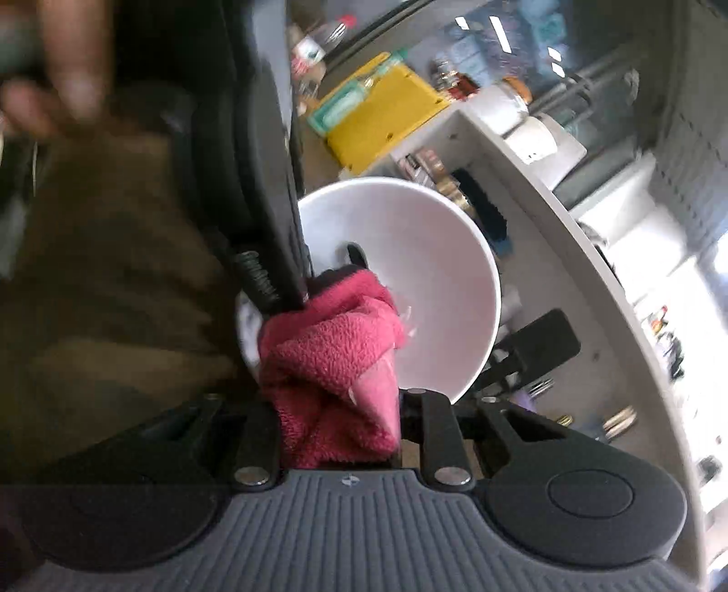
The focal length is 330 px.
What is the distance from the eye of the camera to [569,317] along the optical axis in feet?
1.545

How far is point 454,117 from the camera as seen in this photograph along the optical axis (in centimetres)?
47.7

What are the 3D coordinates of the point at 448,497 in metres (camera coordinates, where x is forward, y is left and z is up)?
(0.050, -0.017, -0.035)

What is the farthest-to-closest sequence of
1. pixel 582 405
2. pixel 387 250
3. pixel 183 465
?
pixel 582 405 → pixel 387 250 → pixel 183 465

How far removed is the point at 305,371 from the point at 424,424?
0.106ft

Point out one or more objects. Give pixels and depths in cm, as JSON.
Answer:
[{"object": "folded red cloth", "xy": [332, 364], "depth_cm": 8.3}]

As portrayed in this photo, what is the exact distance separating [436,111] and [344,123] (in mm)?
176

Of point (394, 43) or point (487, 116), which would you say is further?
point (394, 43)

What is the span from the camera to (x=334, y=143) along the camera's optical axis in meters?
0.574

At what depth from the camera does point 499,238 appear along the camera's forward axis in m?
0.529

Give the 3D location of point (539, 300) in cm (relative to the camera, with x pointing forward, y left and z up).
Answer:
(50.3, -31.1, -0.4)

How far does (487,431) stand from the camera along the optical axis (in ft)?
0.253

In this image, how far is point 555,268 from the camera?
0.498 meters

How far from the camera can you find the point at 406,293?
20.0 centimetres

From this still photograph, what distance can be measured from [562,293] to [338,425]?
0.536 m

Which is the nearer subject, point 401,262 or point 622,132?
point 401,262

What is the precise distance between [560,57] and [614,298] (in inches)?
59.25

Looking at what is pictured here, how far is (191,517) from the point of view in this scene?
0.042 meters
